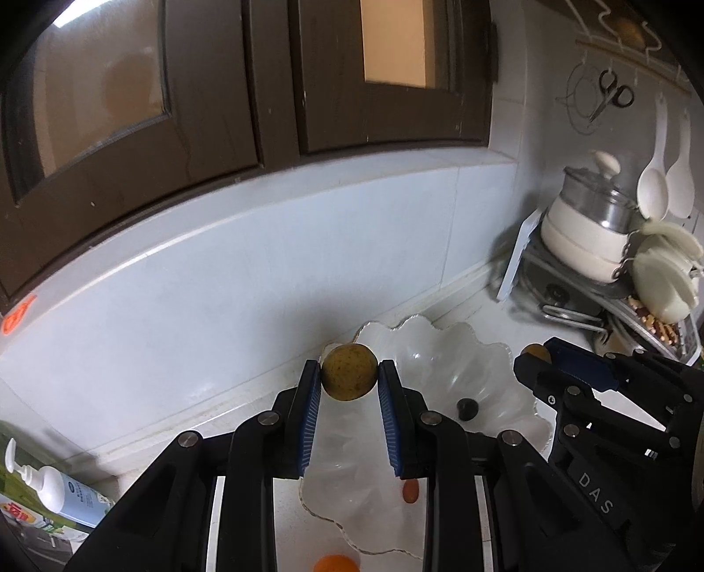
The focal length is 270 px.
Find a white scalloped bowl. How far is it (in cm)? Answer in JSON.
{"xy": [350, 487], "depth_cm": 23.3}
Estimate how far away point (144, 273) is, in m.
0.16
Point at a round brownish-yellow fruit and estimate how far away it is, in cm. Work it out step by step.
Pixel: (348, 370)
Opposite edges: (349, 343), (349, 400)
Size in pixels = 400 - 343 = 57 px
True size ~ 2.6 cm
Depth = focal length * true size / size in pixels = 270 * 2.6 / 57 = 12.3 cm
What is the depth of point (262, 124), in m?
0.21
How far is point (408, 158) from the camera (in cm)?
28.4
